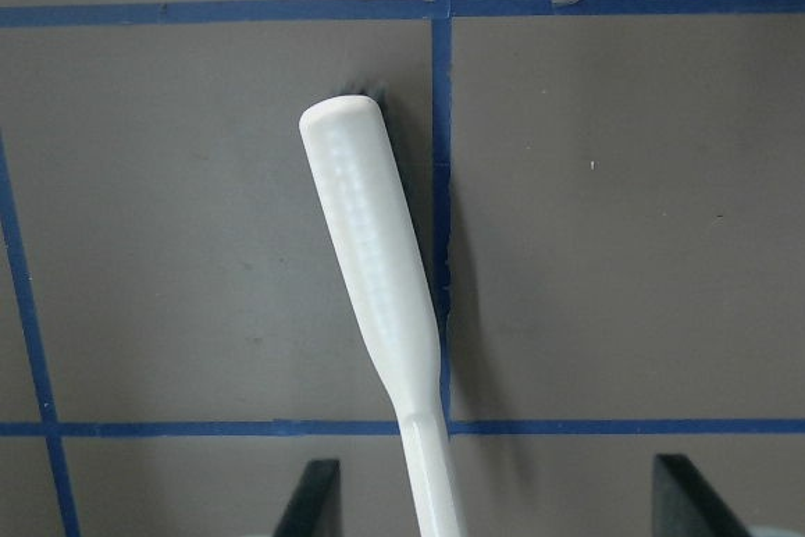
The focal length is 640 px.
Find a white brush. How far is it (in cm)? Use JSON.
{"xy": [344, 130], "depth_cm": 27.7}
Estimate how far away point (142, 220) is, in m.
0.353
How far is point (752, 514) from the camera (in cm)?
40.5
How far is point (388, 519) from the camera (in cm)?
40.8
